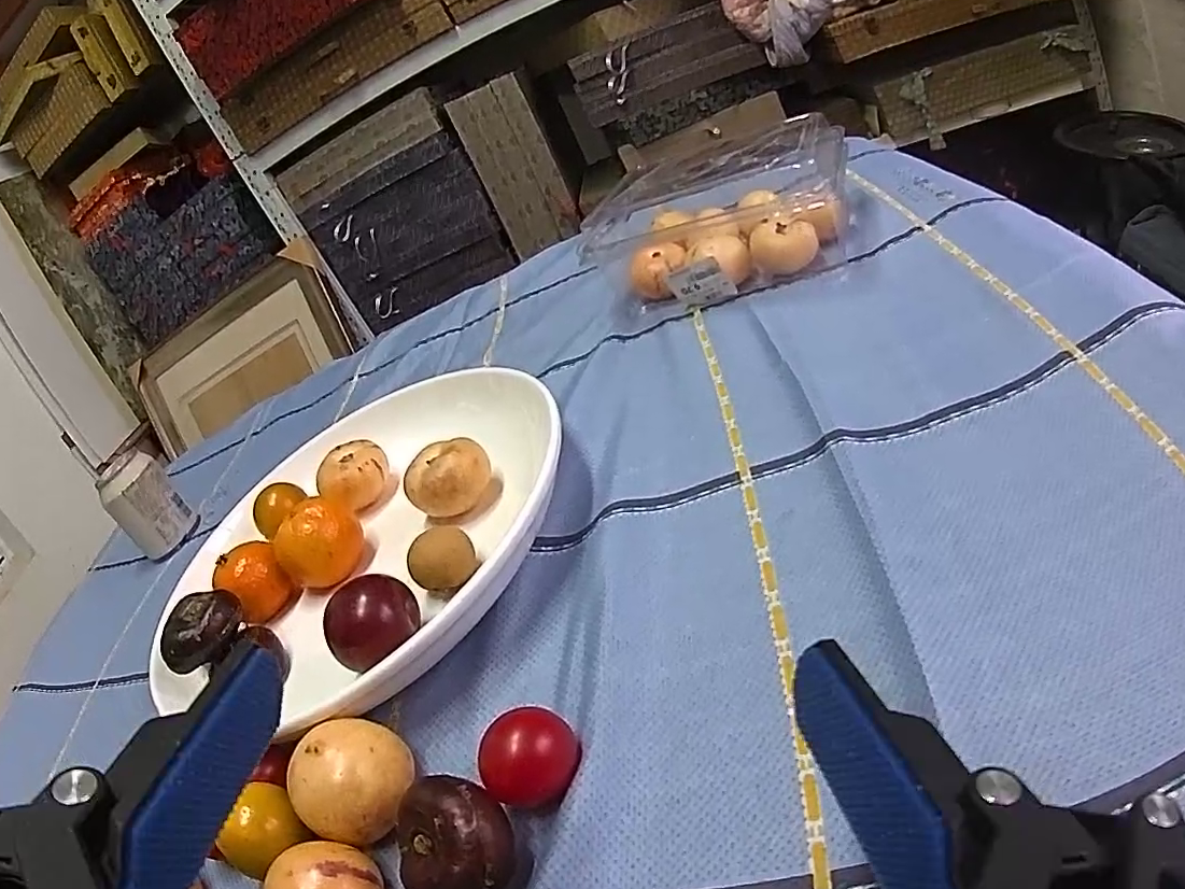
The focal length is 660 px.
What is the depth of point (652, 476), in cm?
28.9
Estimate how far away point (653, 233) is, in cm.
41.5
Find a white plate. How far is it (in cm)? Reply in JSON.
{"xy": [501, 408], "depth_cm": 36.1}
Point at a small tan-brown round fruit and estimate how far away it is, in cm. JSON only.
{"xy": [447, 476], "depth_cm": 30.7}
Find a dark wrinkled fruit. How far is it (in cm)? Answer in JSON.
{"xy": [452, 831], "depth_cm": 16.4}
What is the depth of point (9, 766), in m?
0.36
